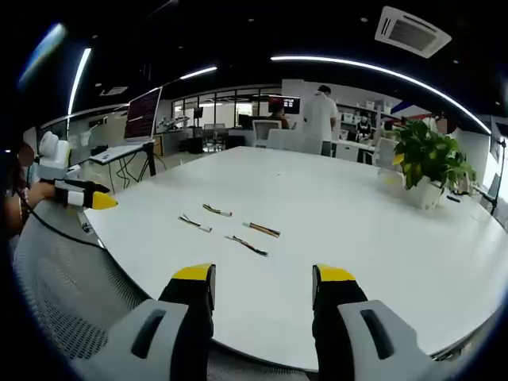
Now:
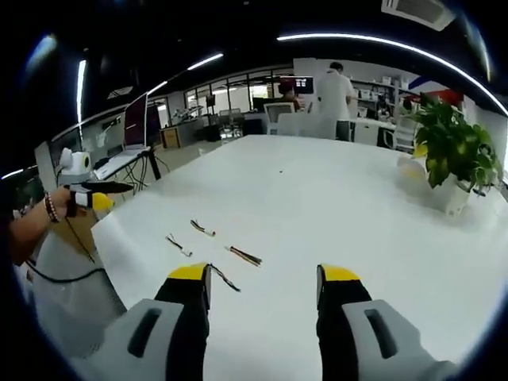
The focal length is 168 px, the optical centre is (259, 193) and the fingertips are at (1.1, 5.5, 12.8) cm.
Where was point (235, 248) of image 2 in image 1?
[255, 224]
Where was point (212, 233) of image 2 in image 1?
[229, 214]
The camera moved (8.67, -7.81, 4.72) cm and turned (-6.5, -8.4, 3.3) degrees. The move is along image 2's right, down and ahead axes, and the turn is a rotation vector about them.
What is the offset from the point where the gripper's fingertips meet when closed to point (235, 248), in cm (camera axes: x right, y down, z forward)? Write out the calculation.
Same point in image 1: (255, 224)
Lens distortion: small
With the camera's turn undone = (255, 224) rotated by (6.5, 8.4, -3.3) degrees = (281, 204)
Disparity in x = 281 - 235 = 46 px
Pixels from centre = 281 - 259 = 22 px
Depth = (focal length · move right - pixels from centre · move ahead) / disparity = (168 · 8.67 - 22 · 4.72) / 46 = (1456.56 - 103.84) / 46 = 1352.72 / 46 = 29.4 cm
Right of the camera ≈ -4.4 cm
Down from the camera ≈ 10.0 cm
Offset = (right, down, depth) - fingertips = (-4.4, 10.0, 29.4) - (1.1, 5.5, 12.8) = (-5.5, 4.5, 16.6) cm
Would the fingertips close on that exact spot? no
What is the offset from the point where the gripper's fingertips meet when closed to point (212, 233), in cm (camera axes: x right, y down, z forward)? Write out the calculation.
Same point in image 1: (229, 214)
Lens distortion: small
With the camera's turn undone = (229, 214) rotated by (6.5, 8.4, -3.3) degrees = (255, 196)
Disparity in x = 255 - 212 = 43 px
Pixels from centre = 255 - 259 = -4 px
Depth = (focal length · move right - pixels from centre · move ahead) / disparity = (168 · 8.67 - (-4) · 4.72) / 43 = (1456.56 - (-18.88)) / 43 = 1475.44 / 43 = 34.3 cm
Right of the camera ≈ -10.2 cm
Down from the camera ≈ 8.6 cm
Offset = (right, down, depth) - fingertips = (-10.2, 8.6, 34.3) - (1.1, 5.5, 12.8) = (-11.3, 3.1, 21.5) cm
Would the fingertips close on that exact spot? no
